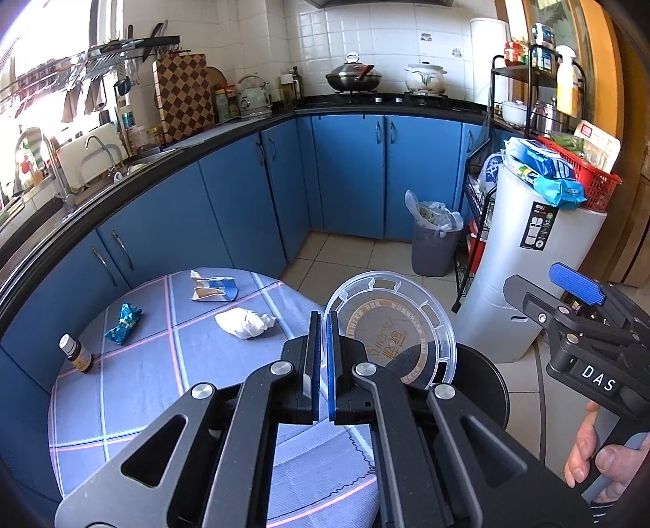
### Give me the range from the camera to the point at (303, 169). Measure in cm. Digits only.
134.2

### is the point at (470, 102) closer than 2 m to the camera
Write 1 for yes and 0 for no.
1

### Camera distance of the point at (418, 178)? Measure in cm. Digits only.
115.6

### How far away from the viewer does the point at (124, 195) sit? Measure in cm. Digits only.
44.0

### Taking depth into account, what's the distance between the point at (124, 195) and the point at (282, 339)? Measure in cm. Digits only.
50.8

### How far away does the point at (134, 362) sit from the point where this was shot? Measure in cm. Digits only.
28.8

